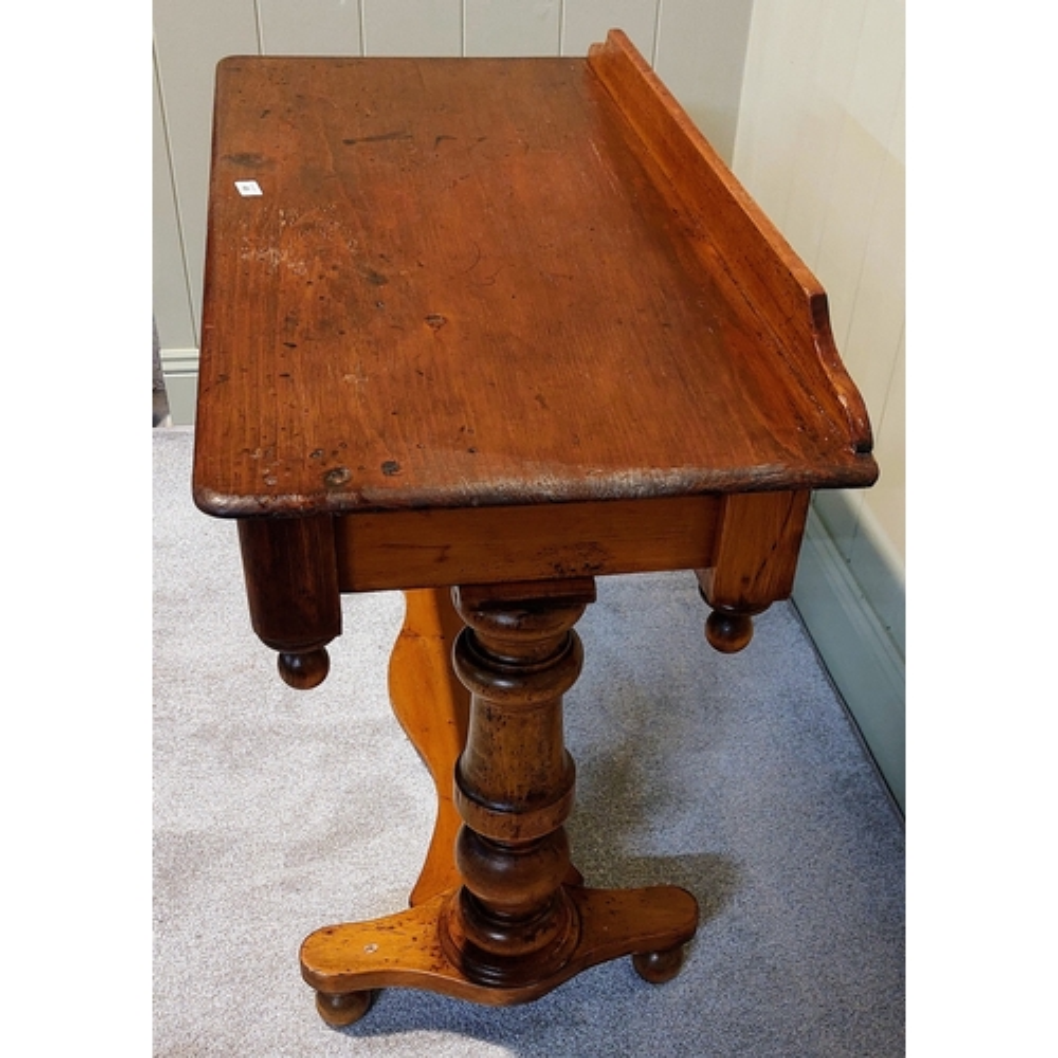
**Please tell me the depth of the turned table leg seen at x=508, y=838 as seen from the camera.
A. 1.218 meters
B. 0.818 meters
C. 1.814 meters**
C

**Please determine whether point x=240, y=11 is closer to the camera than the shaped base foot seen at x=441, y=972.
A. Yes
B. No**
B

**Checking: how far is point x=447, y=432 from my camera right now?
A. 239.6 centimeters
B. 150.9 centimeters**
B

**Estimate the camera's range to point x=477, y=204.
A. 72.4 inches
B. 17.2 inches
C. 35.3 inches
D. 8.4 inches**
A

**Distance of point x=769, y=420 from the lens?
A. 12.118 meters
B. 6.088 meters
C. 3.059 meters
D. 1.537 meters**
D

